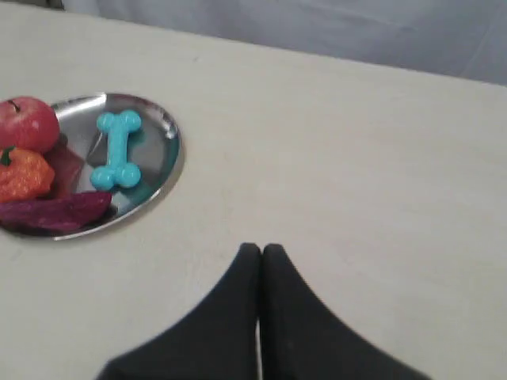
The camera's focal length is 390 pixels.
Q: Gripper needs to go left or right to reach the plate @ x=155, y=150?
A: left
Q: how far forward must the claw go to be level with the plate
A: 41.5 cm
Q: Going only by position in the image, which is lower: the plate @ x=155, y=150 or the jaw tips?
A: the jaw tips
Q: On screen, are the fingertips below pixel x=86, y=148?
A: yes
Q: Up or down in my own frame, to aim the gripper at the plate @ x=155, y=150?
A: down
